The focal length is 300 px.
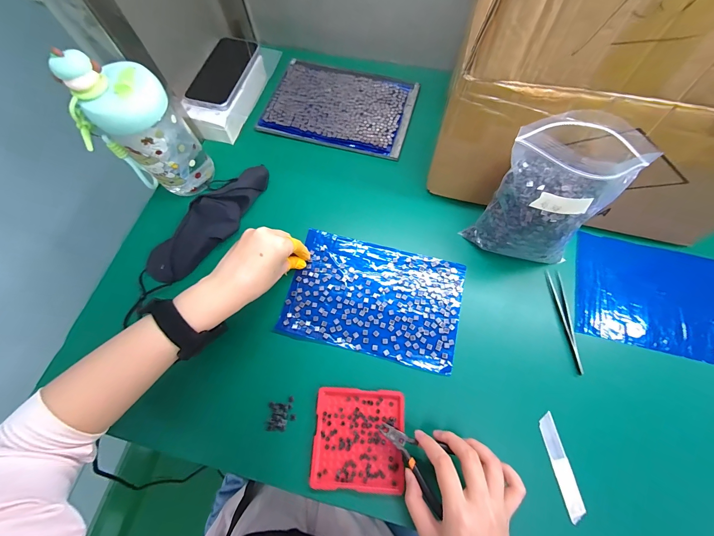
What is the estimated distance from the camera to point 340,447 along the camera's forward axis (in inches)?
13.51

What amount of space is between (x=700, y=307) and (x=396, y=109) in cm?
52.0

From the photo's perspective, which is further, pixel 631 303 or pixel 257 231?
pixel 631 303

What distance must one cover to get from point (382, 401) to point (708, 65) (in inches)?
17.07

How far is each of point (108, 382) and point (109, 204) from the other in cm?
67.2

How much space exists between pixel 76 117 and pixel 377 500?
21.53 inches

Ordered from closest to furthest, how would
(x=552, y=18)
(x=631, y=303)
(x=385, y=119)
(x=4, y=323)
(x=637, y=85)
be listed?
(x=552, y=18)
(x=637, y=85)
(x=631, y=303)
(x=385, y=119)
(x=4, y=323)

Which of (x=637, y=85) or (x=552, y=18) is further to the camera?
(x=637, y=85)

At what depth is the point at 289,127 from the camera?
0.517 metres

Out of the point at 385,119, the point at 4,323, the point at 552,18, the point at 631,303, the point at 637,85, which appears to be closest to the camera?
the point at 552,18

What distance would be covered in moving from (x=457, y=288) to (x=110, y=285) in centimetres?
49.8

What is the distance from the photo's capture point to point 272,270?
1.136ft

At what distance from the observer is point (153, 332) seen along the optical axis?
0.298 meters

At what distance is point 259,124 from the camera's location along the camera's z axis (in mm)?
527

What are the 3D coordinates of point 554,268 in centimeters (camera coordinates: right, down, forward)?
(27.3, 0.0, 41.6)

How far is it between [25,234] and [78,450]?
61.4 cm

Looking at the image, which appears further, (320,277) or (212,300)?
(320,277)

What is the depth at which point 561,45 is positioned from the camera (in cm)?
26.0

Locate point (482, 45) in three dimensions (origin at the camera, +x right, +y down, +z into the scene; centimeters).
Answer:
(11.3, -20.1, 27.3)

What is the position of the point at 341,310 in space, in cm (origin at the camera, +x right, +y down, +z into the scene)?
(-2.0, 5.7, 40.2)

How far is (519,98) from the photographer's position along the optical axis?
304 millimetres

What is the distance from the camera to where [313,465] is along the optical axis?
1.090 ft

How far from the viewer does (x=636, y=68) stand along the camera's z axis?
0.264 meters
